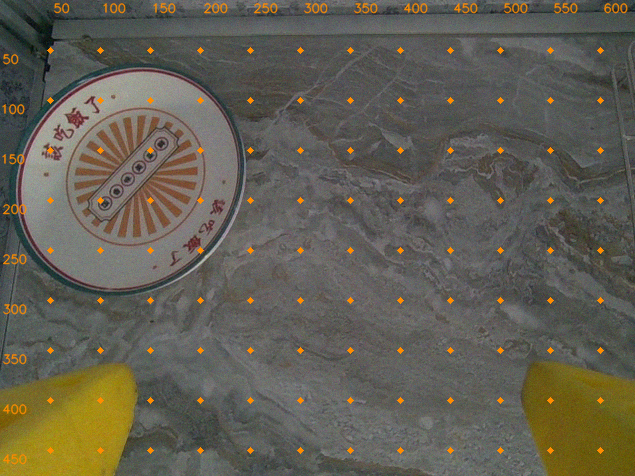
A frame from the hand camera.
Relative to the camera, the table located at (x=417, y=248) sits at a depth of 33cm.
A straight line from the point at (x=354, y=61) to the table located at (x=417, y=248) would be 18cm long.
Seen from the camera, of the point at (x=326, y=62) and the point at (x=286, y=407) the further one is the point at (x=326, y=62).
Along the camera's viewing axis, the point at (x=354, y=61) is 36cm out.
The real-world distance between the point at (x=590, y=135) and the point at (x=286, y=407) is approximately 35cm.
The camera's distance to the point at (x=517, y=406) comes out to 30cm.
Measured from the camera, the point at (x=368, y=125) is 35cm away.
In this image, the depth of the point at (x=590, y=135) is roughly 34cm.
